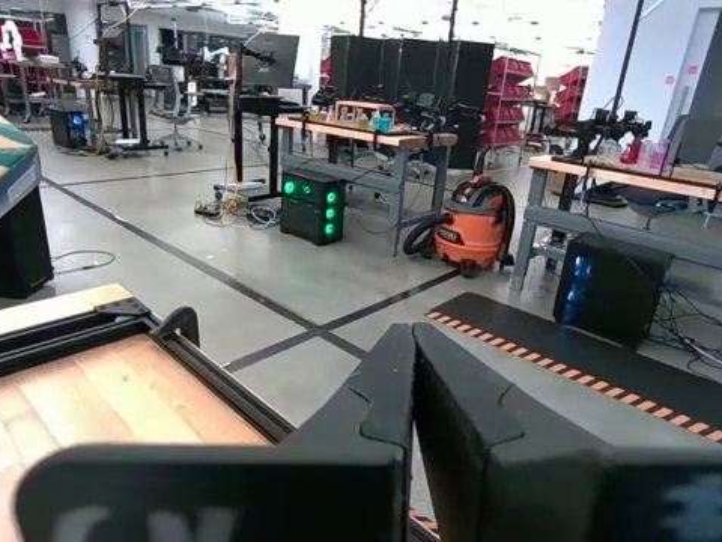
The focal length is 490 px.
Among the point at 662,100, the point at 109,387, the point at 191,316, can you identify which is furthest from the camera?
the point at 662,100

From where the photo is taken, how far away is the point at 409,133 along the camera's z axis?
336.7 centimetres

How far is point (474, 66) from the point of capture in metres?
4.654

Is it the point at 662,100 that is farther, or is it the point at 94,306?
the point at 662,100

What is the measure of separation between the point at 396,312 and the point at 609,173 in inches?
54.28

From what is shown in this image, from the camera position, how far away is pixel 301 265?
10.543ft

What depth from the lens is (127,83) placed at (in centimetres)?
541.1

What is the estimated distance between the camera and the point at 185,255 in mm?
3243

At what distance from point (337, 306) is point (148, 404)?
210.4 cm

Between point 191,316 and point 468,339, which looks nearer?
point 191,316

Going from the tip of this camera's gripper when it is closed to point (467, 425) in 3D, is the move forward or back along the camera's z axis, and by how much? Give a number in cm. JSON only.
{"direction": "back", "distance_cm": 4.3}

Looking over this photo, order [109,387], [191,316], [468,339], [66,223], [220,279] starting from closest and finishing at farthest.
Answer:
[109,387] < [191,316] < [468,339] < [220,279] < [66,223]

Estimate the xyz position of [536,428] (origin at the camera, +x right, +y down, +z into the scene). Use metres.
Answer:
(0.022, 0.020, 0.062)

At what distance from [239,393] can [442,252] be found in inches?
112.24

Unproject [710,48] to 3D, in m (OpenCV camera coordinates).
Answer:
(3.519, -2.231, 4.857)

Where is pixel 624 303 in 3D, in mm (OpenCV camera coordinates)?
(1352, 166, 2487)

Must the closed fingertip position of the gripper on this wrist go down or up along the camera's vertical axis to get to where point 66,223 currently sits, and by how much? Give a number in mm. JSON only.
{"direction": "up", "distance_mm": 373}

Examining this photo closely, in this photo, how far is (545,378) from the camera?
2149 mm

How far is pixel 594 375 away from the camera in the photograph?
7.184ft

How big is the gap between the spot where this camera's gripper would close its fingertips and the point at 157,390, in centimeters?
57.0

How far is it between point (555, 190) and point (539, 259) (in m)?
0.502

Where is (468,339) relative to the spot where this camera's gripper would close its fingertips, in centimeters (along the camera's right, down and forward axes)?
(52.3, 32.1, 231.4)

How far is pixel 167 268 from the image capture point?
300.2 cm

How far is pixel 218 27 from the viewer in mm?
5358

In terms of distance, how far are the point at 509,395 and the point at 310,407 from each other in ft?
6.132

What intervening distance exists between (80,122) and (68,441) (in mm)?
6214

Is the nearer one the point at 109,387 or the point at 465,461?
the point at 465,461
